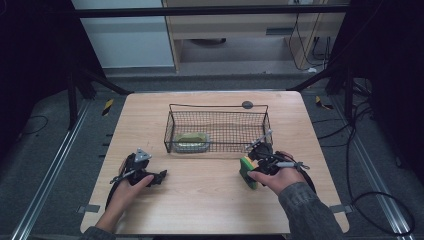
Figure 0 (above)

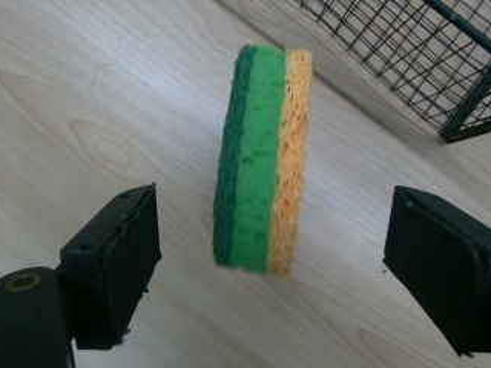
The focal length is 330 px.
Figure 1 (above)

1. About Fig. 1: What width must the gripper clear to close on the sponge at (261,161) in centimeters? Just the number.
2.6
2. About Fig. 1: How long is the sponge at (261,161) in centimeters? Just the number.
7.6
